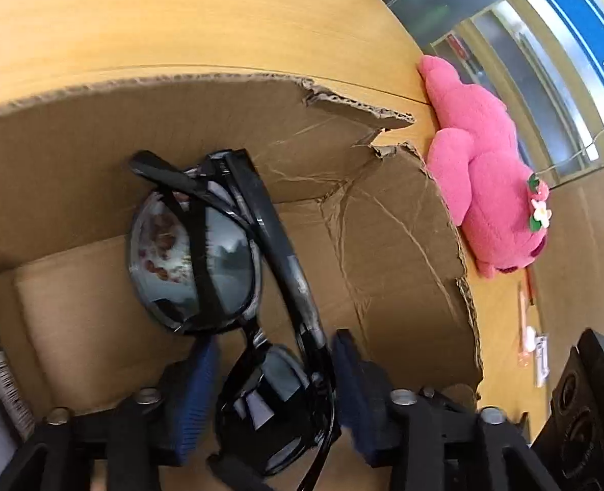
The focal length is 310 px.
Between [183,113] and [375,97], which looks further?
[375,97]

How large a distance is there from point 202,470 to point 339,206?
15.1 cm

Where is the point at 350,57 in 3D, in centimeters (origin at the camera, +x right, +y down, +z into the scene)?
(5.7, -20.2, 29.4)

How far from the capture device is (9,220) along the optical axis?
0.215ft

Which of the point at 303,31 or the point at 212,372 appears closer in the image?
the point at 212,372

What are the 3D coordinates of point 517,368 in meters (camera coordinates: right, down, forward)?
(0.338, 0.184, 0.375)

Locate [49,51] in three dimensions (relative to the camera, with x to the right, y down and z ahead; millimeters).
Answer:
(-137, -112, 106)

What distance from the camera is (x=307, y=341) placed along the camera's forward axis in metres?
0.09

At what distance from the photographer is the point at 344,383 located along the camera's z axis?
9.1 cm

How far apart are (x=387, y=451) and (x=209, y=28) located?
0.26m

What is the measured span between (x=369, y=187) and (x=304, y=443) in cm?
12.3

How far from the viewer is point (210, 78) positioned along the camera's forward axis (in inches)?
2.59

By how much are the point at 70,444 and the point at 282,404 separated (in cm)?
7.1

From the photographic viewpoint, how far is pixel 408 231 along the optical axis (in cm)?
14.9

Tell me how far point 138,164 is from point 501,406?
45.5cm

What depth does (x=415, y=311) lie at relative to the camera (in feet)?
0.50

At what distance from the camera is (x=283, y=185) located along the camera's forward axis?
145 mm

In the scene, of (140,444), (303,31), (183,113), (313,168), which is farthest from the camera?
(303,31)

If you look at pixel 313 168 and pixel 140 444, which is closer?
pixel 140 444

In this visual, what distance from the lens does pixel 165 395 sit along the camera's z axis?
71 millimetres

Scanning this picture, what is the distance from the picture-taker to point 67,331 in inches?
3.50

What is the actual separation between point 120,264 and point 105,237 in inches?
0.50

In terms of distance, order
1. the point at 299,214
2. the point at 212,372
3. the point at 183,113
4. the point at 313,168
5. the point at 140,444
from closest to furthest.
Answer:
the point at 140,444 < the point at 183,113 < the point at 212,372 < the point at 313,168 < the point at 299,214
